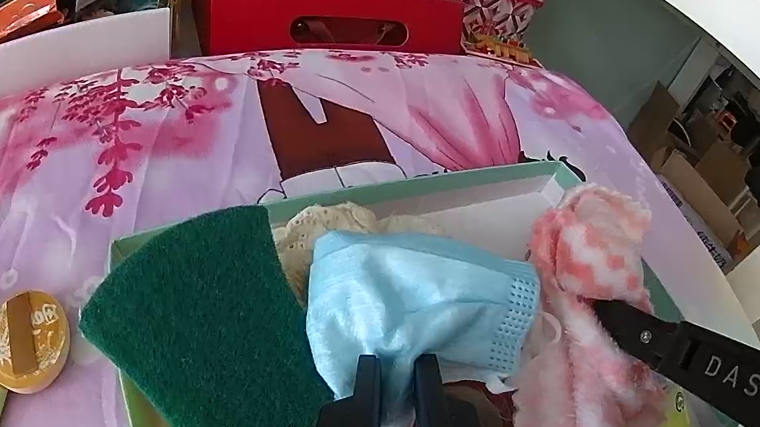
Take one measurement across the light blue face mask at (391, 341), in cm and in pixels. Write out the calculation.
Physical span ≈ 6.8 cm
Endpoints: (307, 335), (519, 351)
Span in pixels = √((519 - 307)² + (351 - 335)²) = 213 px
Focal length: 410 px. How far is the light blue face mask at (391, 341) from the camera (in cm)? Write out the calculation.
Depth = focal length · physical span / span in pixels = 410 · 6.8 / 213 = 13.1 cm
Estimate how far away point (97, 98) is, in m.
0.235
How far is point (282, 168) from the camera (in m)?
0.245
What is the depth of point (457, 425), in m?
0.091
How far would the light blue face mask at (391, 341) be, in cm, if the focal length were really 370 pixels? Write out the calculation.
Depth = focal length · physical span / span in pixels = 370 · 6.8 / 213 = 11.8 cm
